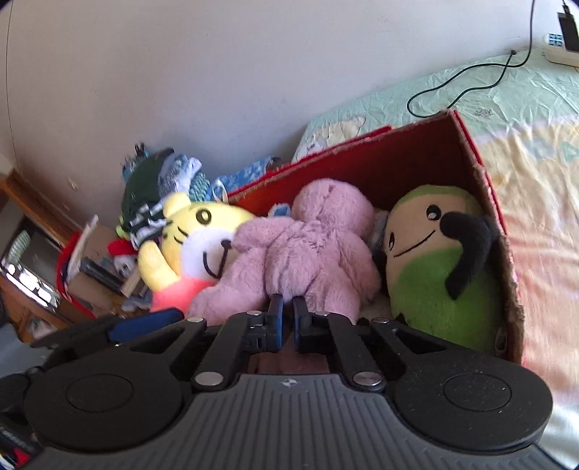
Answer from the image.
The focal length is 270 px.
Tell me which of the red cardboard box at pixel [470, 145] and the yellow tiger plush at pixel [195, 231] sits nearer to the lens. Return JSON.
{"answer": "red cardboard box"}
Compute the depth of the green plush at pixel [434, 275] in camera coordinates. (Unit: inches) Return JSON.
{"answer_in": 4.4}
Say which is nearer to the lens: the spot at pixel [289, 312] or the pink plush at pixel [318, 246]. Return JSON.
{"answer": "spot at pixel [289, 312]"}
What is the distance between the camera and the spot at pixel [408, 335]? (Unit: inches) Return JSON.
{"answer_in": 3.0}
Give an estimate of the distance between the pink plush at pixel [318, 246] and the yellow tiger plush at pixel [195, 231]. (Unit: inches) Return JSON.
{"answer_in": 4.9}
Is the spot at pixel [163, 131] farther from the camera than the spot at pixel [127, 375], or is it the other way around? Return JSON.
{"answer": "spot at pixel [163, 131]"}
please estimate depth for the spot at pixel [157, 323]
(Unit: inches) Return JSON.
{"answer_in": 6.6}
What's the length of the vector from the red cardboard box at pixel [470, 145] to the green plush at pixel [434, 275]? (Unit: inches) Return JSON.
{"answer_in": 3.3}
